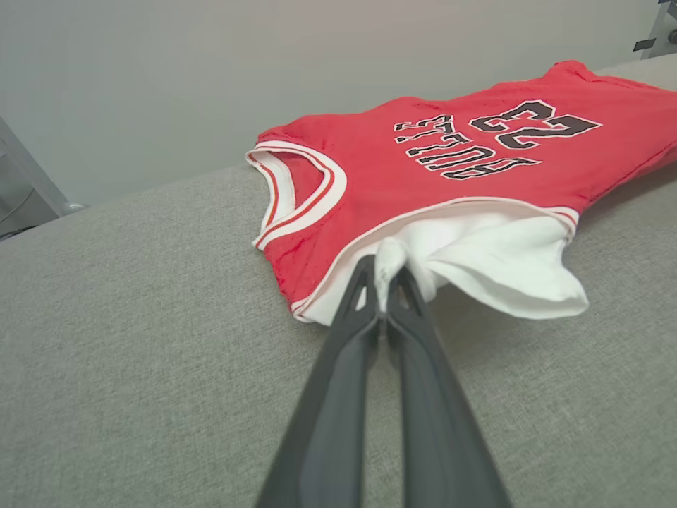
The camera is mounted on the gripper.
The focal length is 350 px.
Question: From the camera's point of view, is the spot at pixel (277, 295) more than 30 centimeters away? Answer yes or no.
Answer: No

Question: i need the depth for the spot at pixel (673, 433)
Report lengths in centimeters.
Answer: 13.4 centimeters

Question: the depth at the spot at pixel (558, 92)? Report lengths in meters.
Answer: 0.355 meters

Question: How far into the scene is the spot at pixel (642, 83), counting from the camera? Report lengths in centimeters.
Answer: 33.9 centimeters

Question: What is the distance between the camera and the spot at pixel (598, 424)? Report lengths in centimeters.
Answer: 14.1 centimeters

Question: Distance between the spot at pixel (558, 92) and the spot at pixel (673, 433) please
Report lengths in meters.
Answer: 0.358 meters

